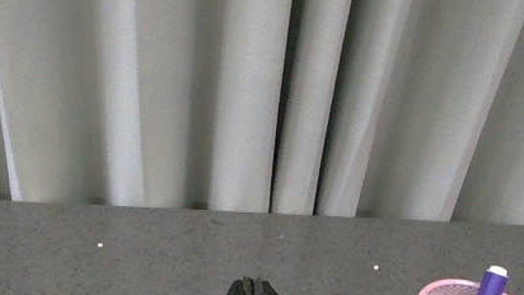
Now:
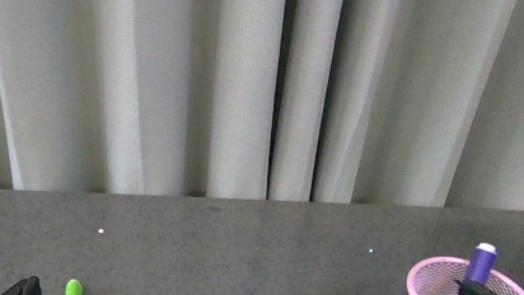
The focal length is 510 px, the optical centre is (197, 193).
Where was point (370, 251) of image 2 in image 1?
[375, 267]
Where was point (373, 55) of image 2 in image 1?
[379, 67]
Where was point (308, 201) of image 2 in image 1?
[312, 215]
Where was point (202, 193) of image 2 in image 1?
[204, 206]
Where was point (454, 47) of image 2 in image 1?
[463, 59]
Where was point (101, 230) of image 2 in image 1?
[100, 244]
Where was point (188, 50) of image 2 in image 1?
[191, 60]
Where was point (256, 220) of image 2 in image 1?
[258, 234]
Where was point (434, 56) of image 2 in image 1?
[442, 68]
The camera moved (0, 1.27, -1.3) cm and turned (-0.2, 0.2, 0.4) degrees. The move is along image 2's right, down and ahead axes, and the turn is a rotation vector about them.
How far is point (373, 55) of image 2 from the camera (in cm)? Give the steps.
In image 1: (379, 67)
Lens distortion: small
Corrected for the turn = (379, 67) rotated by (0.2, -0.2, -0.4) degrees = (376, 64)
Parallax in y = 64 - 55 = 9 px, too small to triangulate
Estimated depth ≈ 55.2 cm
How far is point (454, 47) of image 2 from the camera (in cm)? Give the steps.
In image 1: (463, 59)
Lens distortion: small
Corrected for the turn = (463, 59) rotated by (0.2, -0.2, -0.4) degrees = (460, 55)
Parallax in y = 55 - 47 = 8 px, too small to triangulate
Estimated depth ≈ 57.1 cm
